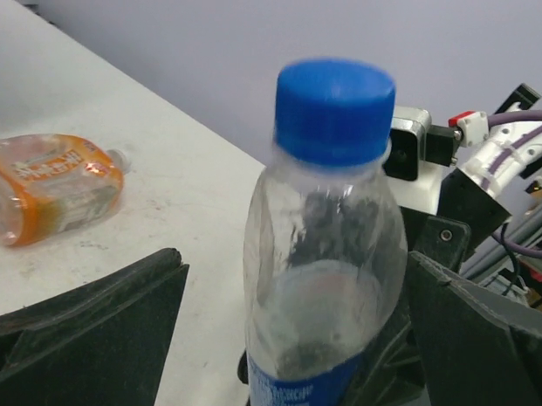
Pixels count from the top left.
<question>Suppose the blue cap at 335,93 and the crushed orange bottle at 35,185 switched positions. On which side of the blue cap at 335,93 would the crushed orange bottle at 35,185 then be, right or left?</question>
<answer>right</answer>
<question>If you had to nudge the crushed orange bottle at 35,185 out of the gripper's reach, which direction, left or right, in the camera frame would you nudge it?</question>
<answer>left</answer>
